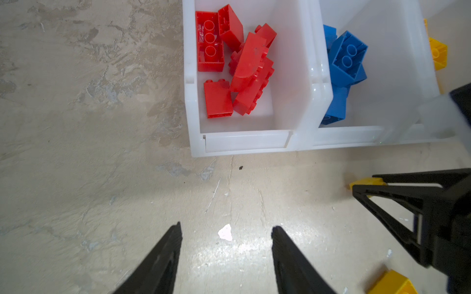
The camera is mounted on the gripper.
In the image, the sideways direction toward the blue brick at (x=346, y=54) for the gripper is right.
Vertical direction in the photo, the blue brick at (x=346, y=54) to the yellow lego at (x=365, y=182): down.
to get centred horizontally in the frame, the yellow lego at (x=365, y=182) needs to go left.
